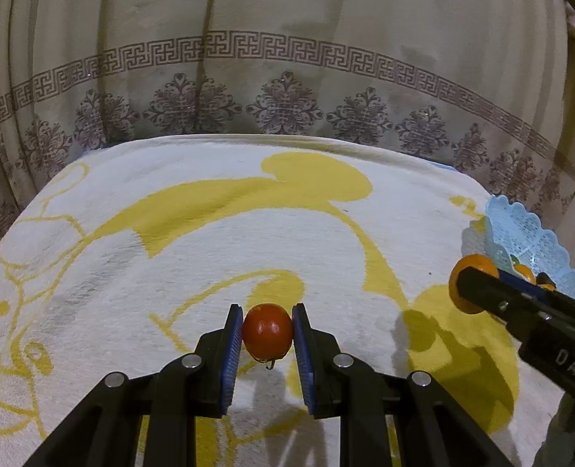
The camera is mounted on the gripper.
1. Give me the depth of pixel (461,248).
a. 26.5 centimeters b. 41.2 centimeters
a
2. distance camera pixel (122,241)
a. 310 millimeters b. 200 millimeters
b
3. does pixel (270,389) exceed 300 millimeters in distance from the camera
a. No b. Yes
a
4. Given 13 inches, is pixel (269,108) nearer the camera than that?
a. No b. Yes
a
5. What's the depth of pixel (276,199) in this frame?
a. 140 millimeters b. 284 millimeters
b
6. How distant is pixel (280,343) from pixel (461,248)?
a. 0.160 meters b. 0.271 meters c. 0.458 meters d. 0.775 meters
b
